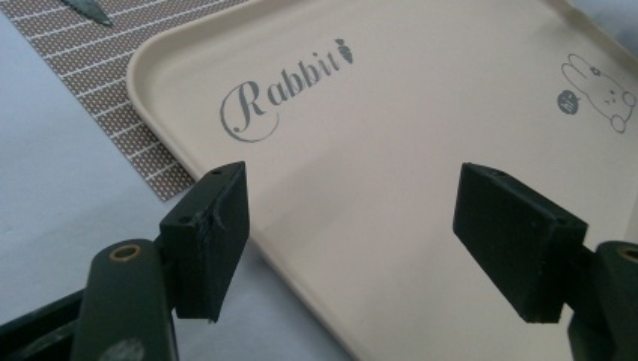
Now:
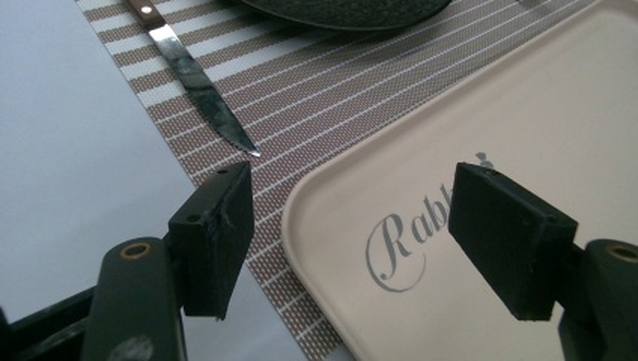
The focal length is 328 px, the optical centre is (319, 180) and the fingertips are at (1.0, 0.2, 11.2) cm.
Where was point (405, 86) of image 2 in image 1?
out of view
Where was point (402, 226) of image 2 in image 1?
[258, 91]
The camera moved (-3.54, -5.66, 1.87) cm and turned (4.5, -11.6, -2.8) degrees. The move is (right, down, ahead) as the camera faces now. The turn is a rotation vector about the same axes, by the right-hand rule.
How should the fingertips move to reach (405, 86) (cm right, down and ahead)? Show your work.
In image 1: out of view, so can't triangulate
Depth by eye: about 21.2 cm
Right of the camera = (x - centre x) * depth / focal length = (405 - 319) * 21.2 / 328 = 5.6 cm
Down from the camera = (y - centre y) * depth / focal length = (86 - 180) * 21.2 / 328 = -6.1 cm
From the fingertips = (right, down, depth) - fingertips = (5.6, -6.1, 21.2) - (1.0, 0.2, 11.2) = (4.6, -6.3, 10.0) cm
Between the fingers? no
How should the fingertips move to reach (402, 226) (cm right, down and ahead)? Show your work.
In image 1: (258, 91)
Lens distortion: small
Without the rotation = (258, 91) rotated by (-4.5, 11.6, 2.8) degrees = (329, 118)
Shift in y = 118 - 226 = -108 px
Pixels from centre = 118 - 180 = -62 px
Depth = (focal length * move down - pixels from centre * move ahead) / shift = (328 * (-5.66) - (-62) * 1.87) / (-108) = (-1856.48 - (-115.94)) / (-108) = -1740.54 / (-108) = 16.1 cm
Right of the camera = (x - centre x) * depth / focal length = (402 - 319) * 16.1 / 328 = 4.1 cm
Down from the camera = (y - centre y) * depth / focal length = (226 - 180) * 16.1 / 328 = 2.3 cm
From the fingertips = (right, down, depth) - fingertips = (4.1, 2.3, 16.1) - (1.0, 0.2, 11.2) = (3.1, 2.1, 4.9) cm
Between the fingers? no
